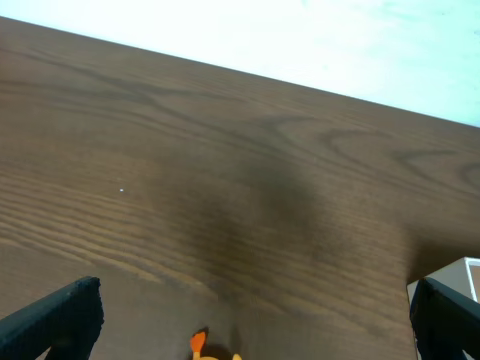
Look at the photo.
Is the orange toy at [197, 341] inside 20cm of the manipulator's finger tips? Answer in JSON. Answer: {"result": false}
